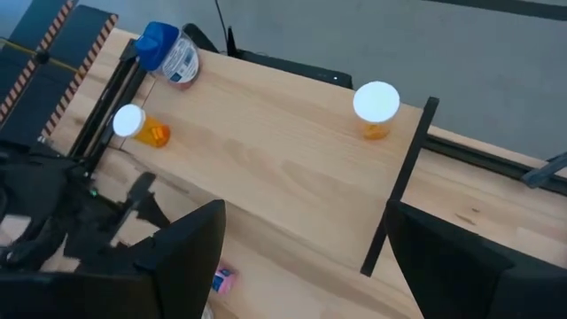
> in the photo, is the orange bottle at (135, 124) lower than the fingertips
no
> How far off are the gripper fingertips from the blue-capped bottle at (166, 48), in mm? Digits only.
353
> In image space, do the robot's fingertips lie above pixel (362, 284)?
yes
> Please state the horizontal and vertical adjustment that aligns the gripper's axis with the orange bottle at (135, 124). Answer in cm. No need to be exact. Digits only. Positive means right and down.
-20, 3
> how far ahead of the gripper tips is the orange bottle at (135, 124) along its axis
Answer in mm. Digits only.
269
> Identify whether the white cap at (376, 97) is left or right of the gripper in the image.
right
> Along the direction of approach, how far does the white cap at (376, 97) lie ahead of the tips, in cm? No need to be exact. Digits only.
20
